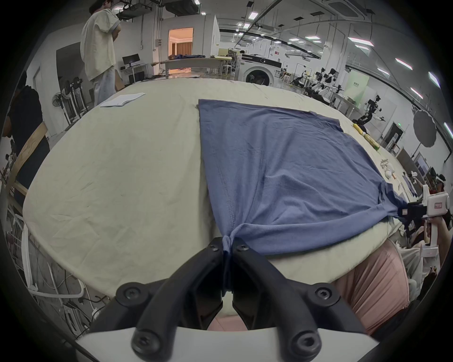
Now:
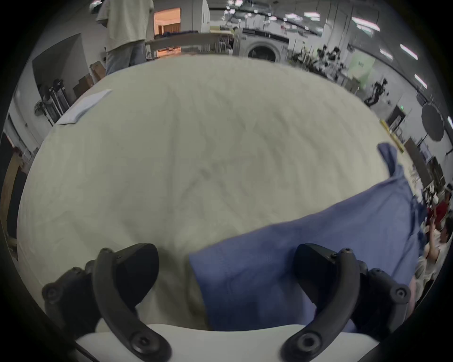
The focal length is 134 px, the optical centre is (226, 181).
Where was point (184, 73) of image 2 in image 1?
[190, 91]
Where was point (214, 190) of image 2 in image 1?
[194, 123]
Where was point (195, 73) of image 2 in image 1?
[197, 91]
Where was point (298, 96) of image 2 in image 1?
[254, 103]
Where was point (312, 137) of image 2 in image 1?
[247, 116]
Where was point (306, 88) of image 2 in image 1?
[267, 99]
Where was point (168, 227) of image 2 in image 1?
[176, 130]
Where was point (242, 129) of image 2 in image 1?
[210, 112]
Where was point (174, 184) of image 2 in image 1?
[181, 122]
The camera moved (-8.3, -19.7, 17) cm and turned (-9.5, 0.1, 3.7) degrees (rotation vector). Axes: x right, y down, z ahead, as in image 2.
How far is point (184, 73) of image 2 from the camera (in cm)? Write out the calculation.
Same point in image 1: (190, 91)
Lens distortion: too large to triangulate
Estimated depth ≈ 27.1 cm
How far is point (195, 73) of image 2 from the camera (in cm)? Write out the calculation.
Same point in image 1: (197, 91)
Lens distortion: too large to triangulate
Estimated depth ≈ 26.8 cm
